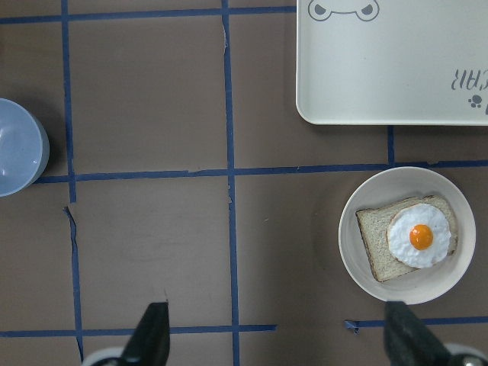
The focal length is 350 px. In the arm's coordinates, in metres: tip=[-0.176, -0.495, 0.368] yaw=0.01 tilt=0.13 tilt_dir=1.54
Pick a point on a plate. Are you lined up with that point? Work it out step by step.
Plate: at (419, 286)
Spot straight below the gripper: (255, 226)
Gap right in the picture: about 0.239 m
Gap up in the picture: about -0.093 m
Picture right, in the arm's axes = (cos(yaw), sin(yaw)) = (cos(0.01), sin(0.01)) = (1.000, 0.010)
Picture up, in the arm's axes = (-sin(yaw), cos(yaw)) = (-0.010, 1.000)
Move = gap right * picture right + gap up * picture up = 0.239 * (1.000, 0.010) + (-0.093) * (-0.010, 1.000) = (0.240, -0.091) m
Goal = tip + move = (-0.176, -0.495) + (0.240, -0.091) = (0.064, -0.586) m
Distance to move = sqrt(0.240^2 + (-0.091)^2) = 0.257 m
Lined up (within 0.02 m)? 0.257 >= 0.02, so no
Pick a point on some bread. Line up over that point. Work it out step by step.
Bread: at (374, 220)
Spot straight below the gripper: (255, 226)
Gap right in the picture: about 0.170 m
Gap up in the picture: about 0.005 m
Picture right, in the arm's axes = (cos(yaw), sin(yaw)) = (cos(0.01), sin(0.01)) = (1.000, 0.010)
Picture up, in the arm's axes = (-sin(yaw), cos(yaw)) = (-0.010, 1.000)
Move = gap right * picture right + gap up * picture up = 0.170 * (1.000, 0.010) + 0.005 * (-0.010, 1.000) = (0.170, 0.007) m
Goal = tip + move = (-0.176, -0.495) + (0.170, 0.007) = (-0.006, -0.488) m
Distance to move = sqrt(0.170^2 + 0.007^2) = 0.170 m
Lined up before moving (within 0.02 m)? 0.170 >= 0.02, so no
